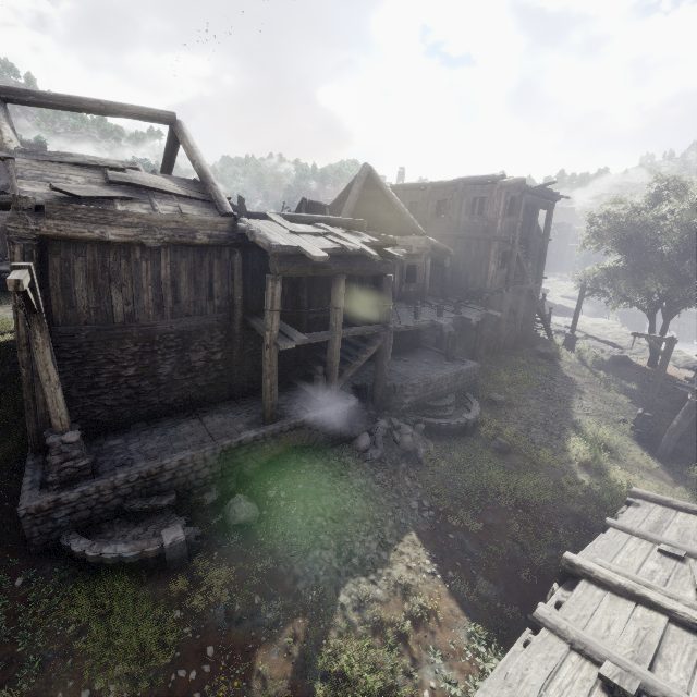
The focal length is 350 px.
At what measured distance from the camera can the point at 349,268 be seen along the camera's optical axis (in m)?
10.8

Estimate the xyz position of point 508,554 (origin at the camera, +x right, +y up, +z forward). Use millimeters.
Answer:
(4385, -5672, 9578)

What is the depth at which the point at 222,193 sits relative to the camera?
1081cm

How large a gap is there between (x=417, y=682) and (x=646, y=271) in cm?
2744

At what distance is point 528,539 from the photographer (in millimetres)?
10117

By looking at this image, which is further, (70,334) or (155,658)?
(70,334)

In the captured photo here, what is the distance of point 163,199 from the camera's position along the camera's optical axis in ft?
32.2

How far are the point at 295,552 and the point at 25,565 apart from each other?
5.56 meters

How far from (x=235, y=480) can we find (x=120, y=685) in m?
4.42

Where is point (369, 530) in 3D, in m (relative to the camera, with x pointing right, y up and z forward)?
(0.57, -4.92, 9.40)

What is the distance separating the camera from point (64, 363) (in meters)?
8.78

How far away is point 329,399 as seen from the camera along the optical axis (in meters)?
12.0

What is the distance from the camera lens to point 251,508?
29.3 feet

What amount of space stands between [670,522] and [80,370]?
50.7 feet

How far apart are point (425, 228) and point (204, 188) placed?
1418 cm

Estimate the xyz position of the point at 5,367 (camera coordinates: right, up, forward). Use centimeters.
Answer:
(-1213, -68, 1234)

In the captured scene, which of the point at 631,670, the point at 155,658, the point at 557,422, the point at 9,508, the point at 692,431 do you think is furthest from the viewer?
the point at 692,431

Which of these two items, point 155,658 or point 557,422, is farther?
point 557,422

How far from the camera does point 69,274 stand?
839 centimetres

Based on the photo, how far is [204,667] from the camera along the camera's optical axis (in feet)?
20.7

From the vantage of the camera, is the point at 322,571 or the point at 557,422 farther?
the point at 557,422

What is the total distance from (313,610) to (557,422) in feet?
44.6

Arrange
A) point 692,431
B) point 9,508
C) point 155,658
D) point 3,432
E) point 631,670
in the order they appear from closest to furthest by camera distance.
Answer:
point 631,670 < point 155,658 < point 9,508 < point 3,432 < point 692,431
